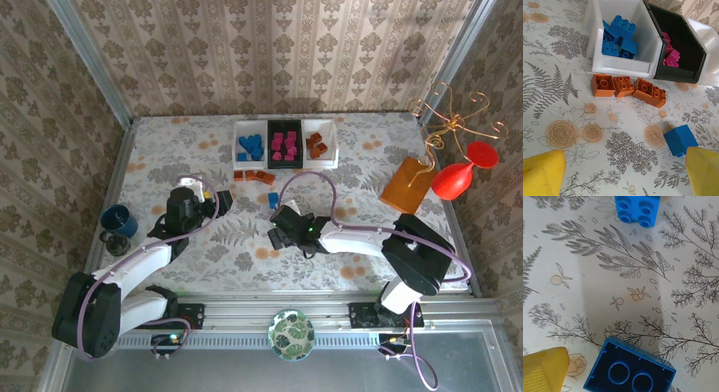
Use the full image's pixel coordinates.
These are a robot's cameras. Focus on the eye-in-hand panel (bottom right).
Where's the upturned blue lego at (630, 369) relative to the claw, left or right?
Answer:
To center on the upturned blue lego at (630, 369), the arm must translate left.
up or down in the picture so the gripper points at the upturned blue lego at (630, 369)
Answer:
From the wrist cam's viewpoint, getting the tool on the upturned blue lego at (630, 369) means going down.
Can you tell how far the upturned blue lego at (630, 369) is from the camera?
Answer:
The camera sees the upturned blue lego at (630, 369) at a depth of 4.1 inches.
